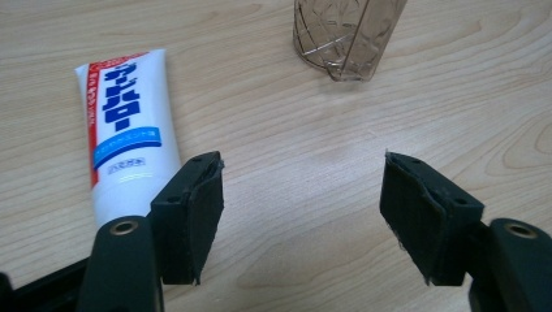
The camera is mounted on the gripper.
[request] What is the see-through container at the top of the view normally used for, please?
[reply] Holding drinks or small items
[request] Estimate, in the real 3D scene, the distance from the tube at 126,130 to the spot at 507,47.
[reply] 30.2 cm
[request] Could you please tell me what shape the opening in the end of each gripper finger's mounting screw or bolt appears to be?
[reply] Round
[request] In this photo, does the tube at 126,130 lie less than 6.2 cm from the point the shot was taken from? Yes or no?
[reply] No
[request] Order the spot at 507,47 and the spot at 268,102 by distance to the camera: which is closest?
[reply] The spot at 268,102
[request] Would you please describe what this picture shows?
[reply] A black two-fingered gripper is open above a light wood-grain surface, with a white, red and blue tube on the left and part of a clear, brownish patterned container at the top.
